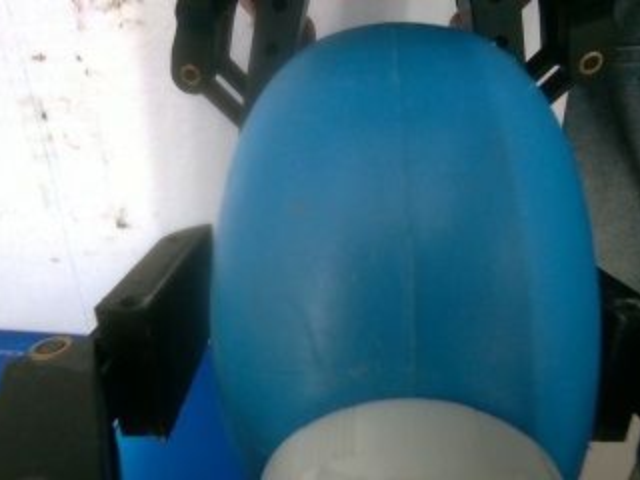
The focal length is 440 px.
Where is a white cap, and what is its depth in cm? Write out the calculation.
Position in the image: (409, 445)
Edges: (287, 439), (531, 439)
Size in the image = 531 - 287 = 244 px
Real size: about 3.2 cm
Depth = focal length * real size / size in the image = 440 * 3.2 / 244 = 5.8 cm
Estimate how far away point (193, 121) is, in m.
0.24
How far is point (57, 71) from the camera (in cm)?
24.1
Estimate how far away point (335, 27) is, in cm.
22.1
